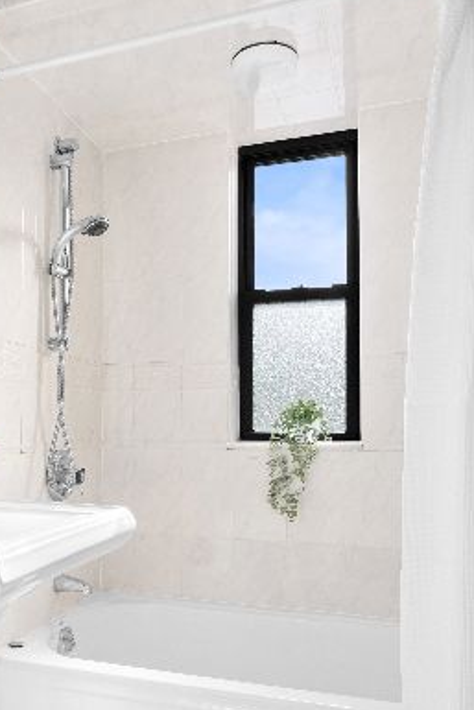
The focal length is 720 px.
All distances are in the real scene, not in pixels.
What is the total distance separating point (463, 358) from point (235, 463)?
1411 millimetres

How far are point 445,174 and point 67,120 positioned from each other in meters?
1.65

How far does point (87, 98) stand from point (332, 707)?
7.11ft

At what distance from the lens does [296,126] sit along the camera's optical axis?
2938 mm

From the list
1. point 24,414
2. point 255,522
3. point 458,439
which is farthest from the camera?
point 255,522

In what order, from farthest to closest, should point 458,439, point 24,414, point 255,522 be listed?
point 255,522
point 24,414
point 458,439

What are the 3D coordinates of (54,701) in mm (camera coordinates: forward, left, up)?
(1833, 498, -950)

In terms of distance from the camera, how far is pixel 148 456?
114 inches

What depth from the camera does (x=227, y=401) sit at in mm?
2854

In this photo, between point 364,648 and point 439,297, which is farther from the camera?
point 364,648

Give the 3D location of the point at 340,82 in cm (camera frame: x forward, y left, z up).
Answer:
(260, -34, 92)

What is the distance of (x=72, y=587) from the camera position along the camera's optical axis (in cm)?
246

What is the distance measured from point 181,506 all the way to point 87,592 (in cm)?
50

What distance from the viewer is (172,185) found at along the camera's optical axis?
9.86 ft

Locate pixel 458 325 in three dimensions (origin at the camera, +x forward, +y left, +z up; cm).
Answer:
(156, -45, 5)

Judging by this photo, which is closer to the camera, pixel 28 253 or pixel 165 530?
pixel 28 253

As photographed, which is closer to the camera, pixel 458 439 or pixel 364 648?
pixel 458 439

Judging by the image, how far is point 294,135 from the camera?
2976mm

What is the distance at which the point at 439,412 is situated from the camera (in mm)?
1585

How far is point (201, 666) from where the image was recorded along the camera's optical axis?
2612 mm

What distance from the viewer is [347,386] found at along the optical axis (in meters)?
2.88

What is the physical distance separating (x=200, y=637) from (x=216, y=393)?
0.95 meters

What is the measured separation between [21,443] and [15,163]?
0.92 m
